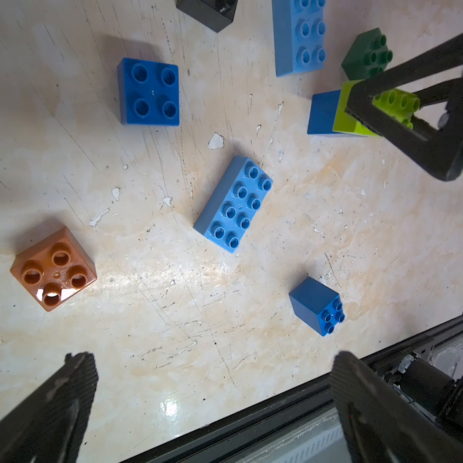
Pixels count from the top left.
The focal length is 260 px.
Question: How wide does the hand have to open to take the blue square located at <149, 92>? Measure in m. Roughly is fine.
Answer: 0.03 metres.

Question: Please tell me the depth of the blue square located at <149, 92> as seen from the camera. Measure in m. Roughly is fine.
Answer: 0.14 metres.

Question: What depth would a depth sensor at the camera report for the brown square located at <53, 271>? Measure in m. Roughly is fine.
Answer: 0.14 metres.

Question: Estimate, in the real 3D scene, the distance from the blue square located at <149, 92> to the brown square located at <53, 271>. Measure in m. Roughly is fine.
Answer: 0.11 metres.

